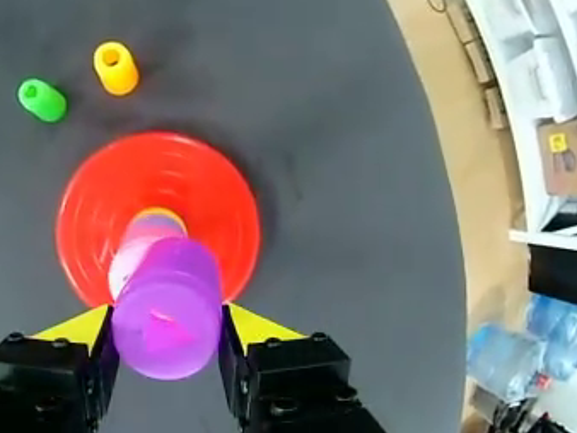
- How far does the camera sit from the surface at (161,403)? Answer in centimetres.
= 30.1
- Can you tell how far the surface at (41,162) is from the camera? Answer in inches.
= 9.9
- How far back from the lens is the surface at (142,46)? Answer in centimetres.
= 27.0
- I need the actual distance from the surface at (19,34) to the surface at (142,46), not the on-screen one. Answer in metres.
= 0.124
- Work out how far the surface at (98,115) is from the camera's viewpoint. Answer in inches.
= 10.4
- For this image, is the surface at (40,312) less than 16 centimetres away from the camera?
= No
